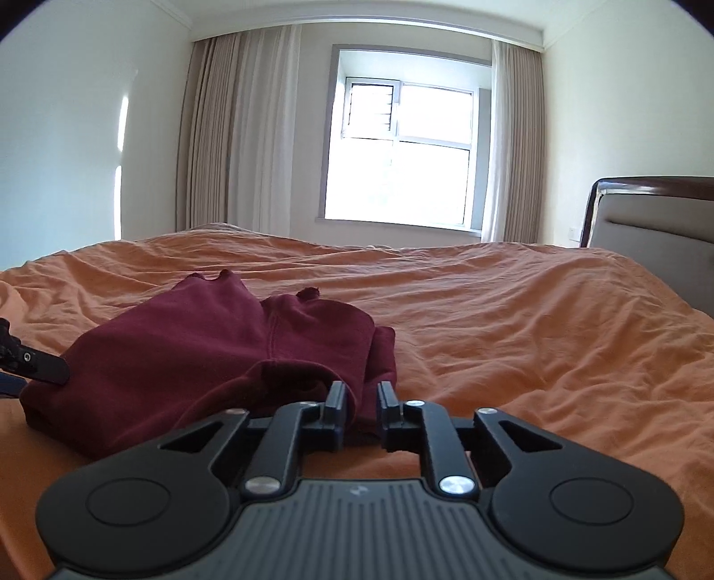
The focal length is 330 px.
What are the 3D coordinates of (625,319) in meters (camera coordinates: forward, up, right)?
(0.363, -0.012, 0.380)

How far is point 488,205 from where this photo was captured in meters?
2.498

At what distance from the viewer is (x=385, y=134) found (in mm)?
3118

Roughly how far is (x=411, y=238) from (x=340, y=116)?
4.522ft

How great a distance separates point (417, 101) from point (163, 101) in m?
2.522

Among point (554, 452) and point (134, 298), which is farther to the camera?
point (134, 298)

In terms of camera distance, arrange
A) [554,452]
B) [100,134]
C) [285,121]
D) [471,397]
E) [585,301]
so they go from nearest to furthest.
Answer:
[554,452], [471,397], [585,301], [100,134], [285,121]

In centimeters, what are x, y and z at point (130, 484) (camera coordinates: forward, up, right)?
(4.8, -3.5, -4.6)

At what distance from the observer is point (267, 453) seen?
0.068m

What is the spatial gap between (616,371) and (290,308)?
36.7cm

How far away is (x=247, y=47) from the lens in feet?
7.254

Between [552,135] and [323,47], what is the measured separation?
2.134 meters

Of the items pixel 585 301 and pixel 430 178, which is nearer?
pixel 585 301

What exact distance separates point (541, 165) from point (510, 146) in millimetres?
326

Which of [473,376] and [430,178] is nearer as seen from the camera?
[473,376]

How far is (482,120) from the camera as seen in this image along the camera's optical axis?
2.820 meters

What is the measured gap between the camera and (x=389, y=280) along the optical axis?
23.01 inches

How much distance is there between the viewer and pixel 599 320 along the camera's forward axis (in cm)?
38.2

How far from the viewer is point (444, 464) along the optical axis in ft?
0.209

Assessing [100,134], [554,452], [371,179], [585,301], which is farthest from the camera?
[371,179]

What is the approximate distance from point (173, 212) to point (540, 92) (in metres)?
3.492

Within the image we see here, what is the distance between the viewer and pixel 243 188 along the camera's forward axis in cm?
262.9

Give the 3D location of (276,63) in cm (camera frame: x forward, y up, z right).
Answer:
(225.2, 217.8, -73.4)
